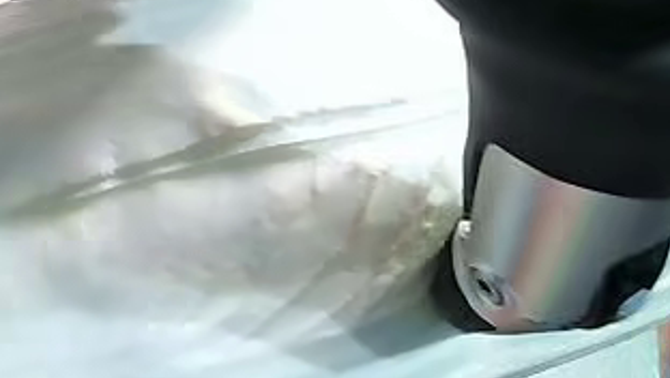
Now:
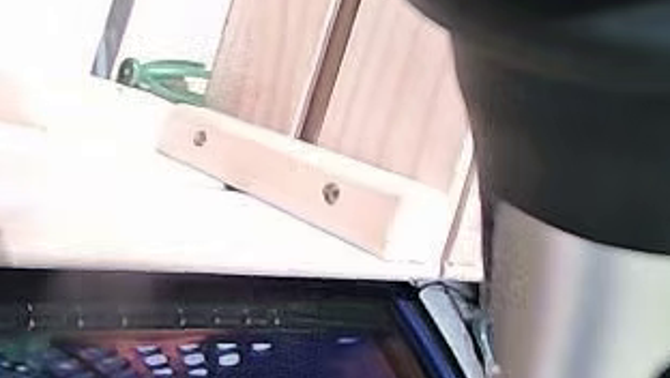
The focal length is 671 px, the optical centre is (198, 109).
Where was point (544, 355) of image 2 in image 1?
on the gripper
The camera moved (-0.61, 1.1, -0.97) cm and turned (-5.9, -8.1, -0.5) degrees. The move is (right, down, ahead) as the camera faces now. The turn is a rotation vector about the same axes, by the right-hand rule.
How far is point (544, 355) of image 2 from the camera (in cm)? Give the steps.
In image 1: it moves with the camera, so can't triangulate
Depth: about 6.1 cm
